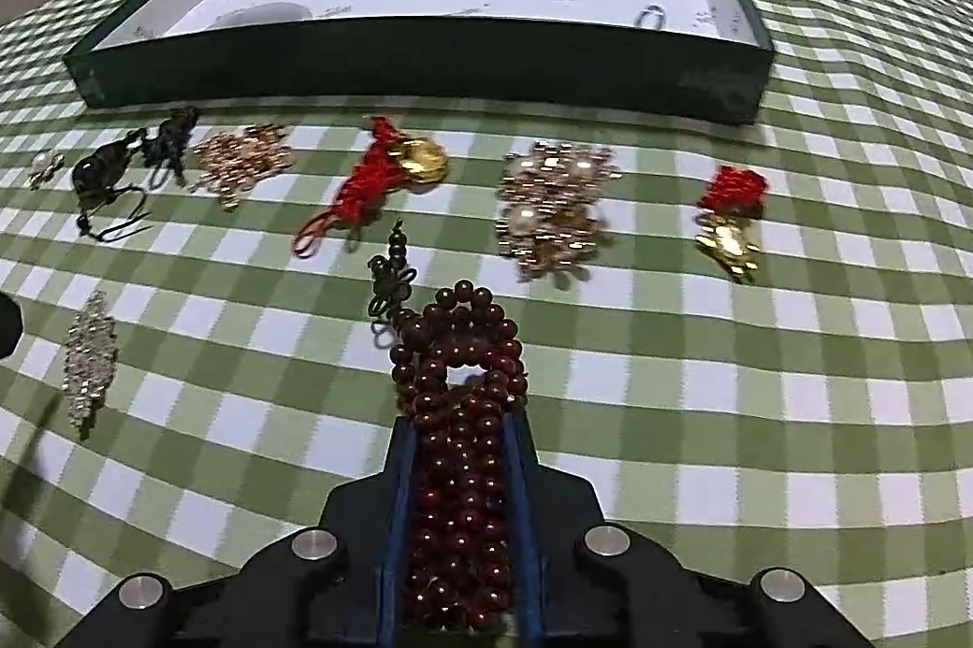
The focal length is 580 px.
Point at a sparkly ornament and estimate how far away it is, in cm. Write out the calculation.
Pixel: (549, 186)
Opposite edges: (498, 195), (601, 222)
Apparent size = sqrt((601 - 498)^2 + (222 - 195)^2) = 106 px
Actual size: about 3.2 cm
Depth = focal length * actual size / apparent size = 580 * 3.2 / 106 = 17.5 cm
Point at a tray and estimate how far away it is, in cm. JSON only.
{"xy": [534, 0], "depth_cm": 27.1}
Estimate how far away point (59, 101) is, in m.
0.270
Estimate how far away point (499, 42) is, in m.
0.192
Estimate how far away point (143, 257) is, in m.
0.177
